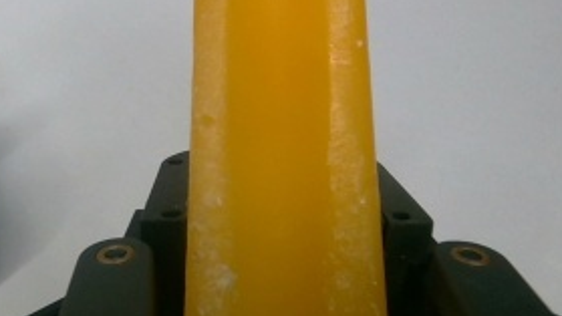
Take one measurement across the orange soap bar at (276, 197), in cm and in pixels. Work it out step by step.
Real size ~ 3.2 cm
Opposite edges: (190, 197), (377, 197)
Apparent size = 377 - 190 = 187 px
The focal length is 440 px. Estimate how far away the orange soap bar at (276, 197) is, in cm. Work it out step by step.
Depth = focal length * real size / apparent size = 440 * 3.2 / 187 = 7.5 cm
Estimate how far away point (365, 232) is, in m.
0.073
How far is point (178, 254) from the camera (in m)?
0.084
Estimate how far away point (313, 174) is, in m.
0.075
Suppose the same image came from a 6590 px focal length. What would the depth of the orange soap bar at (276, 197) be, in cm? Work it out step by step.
Depth = focal length * real size / apparent size = 6590 * 3.2 / 187 = 112.8 cm
